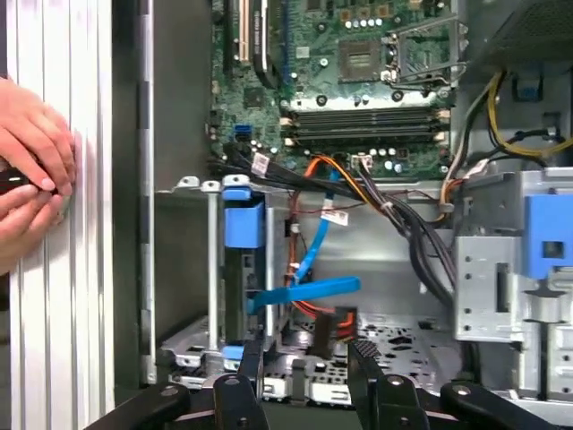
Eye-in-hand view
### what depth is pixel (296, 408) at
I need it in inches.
Around 8.5 inches.

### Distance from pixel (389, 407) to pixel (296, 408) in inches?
My estimate is 5.5 inches.

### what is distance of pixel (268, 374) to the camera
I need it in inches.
Roughly 9.0 inches.

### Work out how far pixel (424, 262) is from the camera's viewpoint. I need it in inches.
9.8 inches, roughly.

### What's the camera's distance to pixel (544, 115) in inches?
Its depth is about 13.1 inches.

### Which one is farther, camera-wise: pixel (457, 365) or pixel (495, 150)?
It's pixel (495, 150).

